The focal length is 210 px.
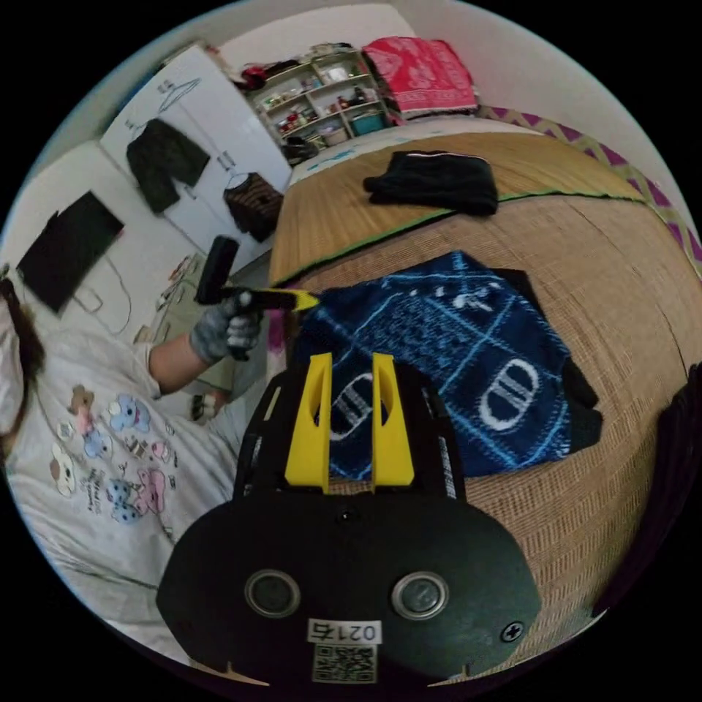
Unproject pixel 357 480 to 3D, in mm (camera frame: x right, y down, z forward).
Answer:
(6, 140, 209)

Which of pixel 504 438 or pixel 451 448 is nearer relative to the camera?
pixel 451 448

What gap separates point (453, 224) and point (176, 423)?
0.661 metres

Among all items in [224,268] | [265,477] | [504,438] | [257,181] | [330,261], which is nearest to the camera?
[265,477]

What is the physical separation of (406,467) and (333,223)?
0.555 m

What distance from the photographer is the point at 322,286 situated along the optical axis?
1.207 ft

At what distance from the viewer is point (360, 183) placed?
1.799 ft

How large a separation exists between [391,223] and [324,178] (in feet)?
2.183

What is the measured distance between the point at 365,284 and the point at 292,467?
0.975 feet

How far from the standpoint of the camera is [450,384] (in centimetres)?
20.7

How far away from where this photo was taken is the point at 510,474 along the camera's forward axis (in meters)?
0.152

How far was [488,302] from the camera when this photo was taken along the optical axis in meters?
0.226

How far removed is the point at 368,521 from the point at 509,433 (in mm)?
198

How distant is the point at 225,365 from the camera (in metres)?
1.467

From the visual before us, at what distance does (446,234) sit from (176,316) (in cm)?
164.4

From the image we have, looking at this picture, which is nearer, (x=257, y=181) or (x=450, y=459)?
(x=450, y=459)

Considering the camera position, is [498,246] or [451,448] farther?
[498,246]

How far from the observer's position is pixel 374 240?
370 millimetres

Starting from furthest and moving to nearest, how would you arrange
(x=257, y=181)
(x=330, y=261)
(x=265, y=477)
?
(x=257, y=181), (x=330, y=261), (x=265, y=477)

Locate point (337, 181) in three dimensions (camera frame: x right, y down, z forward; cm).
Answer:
(-5.9, -67.5, 63.1)

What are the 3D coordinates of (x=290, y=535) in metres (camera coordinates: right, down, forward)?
(-0.015, 0.044, 0.038)

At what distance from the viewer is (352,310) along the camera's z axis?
0.978 ft

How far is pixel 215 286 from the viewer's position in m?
0.257
